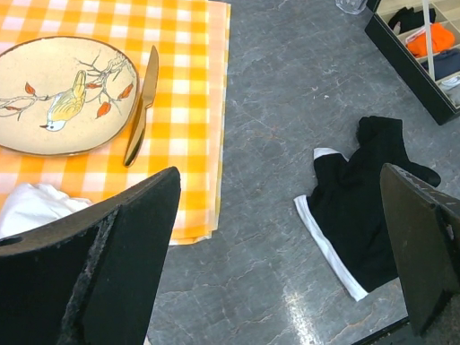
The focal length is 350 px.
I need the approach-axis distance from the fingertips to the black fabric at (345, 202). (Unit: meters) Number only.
0.155
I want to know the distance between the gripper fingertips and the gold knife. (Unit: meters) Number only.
0.425
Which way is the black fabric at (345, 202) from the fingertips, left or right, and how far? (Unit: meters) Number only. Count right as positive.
0.088
